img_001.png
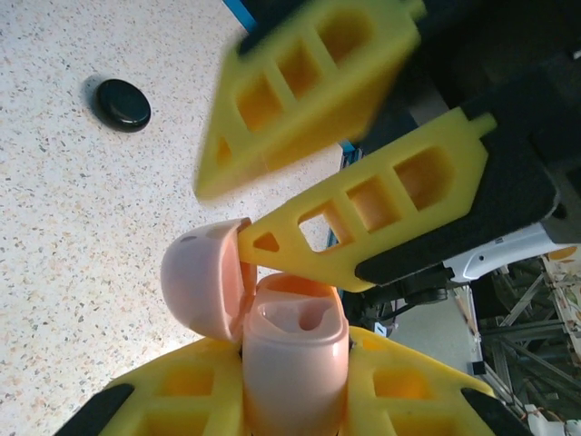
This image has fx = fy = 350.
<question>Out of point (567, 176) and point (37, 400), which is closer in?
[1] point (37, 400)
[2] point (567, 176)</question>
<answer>2</answer>
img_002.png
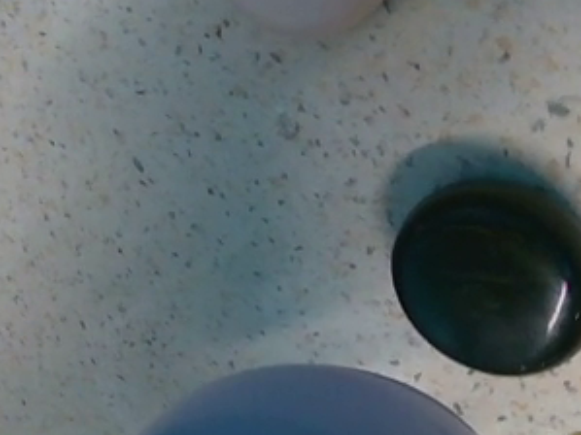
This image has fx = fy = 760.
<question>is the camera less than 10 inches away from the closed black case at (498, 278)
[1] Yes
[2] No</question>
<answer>1</answer>
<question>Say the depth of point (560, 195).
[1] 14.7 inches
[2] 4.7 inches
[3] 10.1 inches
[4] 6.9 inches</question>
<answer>4</answer>
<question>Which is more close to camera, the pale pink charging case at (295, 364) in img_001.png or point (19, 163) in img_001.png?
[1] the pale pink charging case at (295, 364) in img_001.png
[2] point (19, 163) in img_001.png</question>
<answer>1</answer>
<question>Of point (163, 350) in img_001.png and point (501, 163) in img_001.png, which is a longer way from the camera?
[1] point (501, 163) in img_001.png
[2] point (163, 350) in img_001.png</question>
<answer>2</answer>
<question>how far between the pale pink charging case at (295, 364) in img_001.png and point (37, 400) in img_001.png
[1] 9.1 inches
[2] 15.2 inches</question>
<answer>1</answer>
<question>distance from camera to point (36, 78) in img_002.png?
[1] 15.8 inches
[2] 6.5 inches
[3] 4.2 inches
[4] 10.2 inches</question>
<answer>4</answer>
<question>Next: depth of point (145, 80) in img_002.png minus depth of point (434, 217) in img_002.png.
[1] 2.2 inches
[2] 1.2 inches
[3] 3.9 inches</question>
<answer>1</answer>
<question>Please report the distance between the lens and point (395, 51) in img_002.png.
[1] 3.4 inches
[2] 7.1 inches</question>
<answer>2</answer>
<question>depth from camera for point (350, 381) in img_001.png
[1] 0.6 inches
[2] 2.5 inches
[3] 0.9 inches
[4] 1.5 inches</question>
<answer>2</answer>
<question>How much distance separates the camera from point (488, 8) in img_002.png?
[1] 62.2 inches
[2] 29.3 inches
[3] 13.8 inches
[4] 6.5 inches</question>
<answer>4</answer>
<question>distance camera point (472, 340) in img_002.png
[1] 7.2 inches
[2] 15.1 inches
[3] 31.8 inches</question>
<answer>1</answer>
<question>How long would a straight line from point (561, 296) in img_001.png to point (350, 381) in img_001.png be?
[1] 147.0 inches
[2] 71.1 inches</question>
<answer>1</answer>
